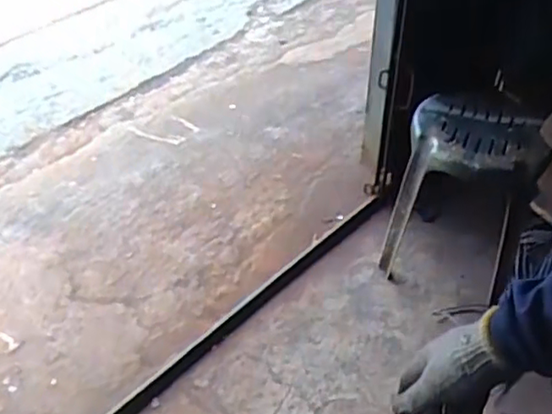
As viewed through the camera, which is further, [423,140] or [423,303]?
[423,303]

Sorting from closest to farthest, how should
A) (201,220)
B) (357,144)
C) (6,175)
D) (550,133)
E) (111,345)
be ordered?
(550,133) → (111,345) → (201,220) → (357,144) → (6,175)

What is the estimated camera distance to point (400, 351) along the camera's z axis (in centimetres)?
142.8

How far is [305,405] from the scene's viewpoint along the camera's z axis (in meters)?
1.343

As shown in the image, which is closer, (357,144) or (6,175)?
(357,144)

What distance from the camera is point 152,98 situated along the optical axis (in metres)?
2.320

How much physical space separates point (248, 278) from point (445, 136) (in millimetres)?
592

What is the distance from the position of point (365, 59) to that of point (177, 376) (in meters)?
1.423

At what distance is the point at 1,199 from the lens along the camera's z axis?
2.078 metres

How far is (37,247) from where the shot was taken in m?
1.832

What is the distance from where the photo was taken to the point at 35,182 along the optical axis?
2.136 meters

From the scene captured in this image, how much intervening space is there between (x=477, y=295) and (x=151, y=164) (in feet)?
3.470

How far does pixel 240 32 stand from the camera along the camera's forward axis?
2.582 meters

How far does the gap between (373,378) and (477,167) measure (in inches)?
20.54

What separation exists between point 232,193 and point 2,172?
0.887 meters

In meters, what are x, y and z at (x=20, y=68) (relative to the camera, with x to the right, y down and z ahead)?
(-1.019, -0.559, 2.582)

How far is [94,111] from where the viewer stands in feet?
7.622

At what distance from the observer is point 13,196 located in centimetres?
208.3

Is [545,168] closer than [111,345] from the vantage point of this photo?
Yes

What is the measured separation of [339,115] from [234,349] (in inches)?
36.35

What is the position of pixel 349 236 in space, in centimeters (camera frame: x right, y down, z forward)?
(20.2, 8.0, 168.4)

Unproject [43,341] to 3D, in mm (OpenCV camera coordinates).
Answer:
(-550, 321, 1530)

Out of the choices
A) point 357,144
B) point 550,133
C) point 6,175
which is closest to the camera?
point 550,133
